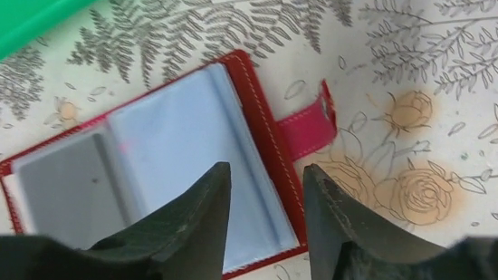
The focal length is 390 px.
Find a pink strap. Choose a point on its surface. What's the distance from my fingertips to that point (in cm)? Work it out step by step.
Where the fingertips would meet: at (265, 173), depth ≈ 14.9 cm
Pink strap: at (308, 127), depth ≈ 19.2 cm
Ahead = object depth − fingertip depth = 19.2 − 14.9 = 4.3 cm
Right of the fingertips ≈ 2.0 cm
Down from the fingertips ≈ -1.7 cm
Straight-line distance = √(ahead² + right² + down²) = √(4.3² + 2.0² + (-1.7)²) = 5.0 cm
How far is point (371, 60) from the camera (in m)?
0.187
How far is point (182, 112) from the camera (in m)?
0.191
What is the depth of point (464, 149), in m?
0.178
